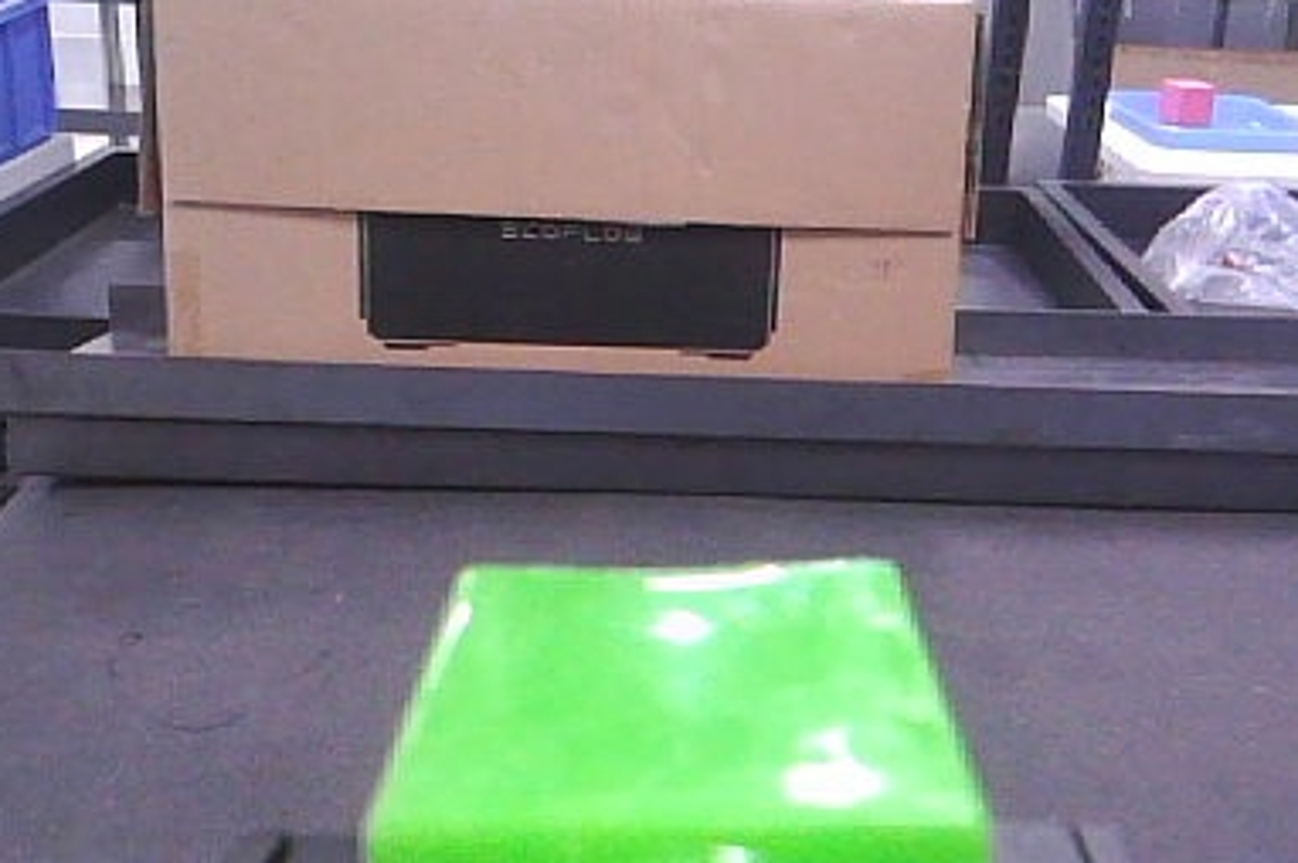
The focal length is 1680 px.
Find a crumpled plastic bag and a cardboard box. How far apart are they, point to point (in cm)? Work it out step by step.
Crumpled plastic bag: pixel (1289, 249), depth ≈ 167.0 cm
Cardboard box: pixel (569, 185), depth ≈ 94.0 cm
Gap in the image plane ≈ 68.1 cm
Depth gap = 167.0 - 94.0 = 73.0 cm
Distance = sqrt(gap in the image plane^2 + depth gap^2) = sqrt(68.1^2 + 73.0^2) = 99.8 cm
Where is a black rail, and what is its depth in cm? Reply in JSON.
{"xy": [891, 423], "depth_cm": 97.0}
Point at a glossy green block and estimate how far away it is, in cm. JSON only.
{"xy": [677, 708], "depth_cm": 9.4}
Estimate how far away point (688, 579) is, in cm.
10.9
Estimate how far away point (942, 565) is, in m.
0.922
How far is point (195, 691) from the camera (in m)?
0.772
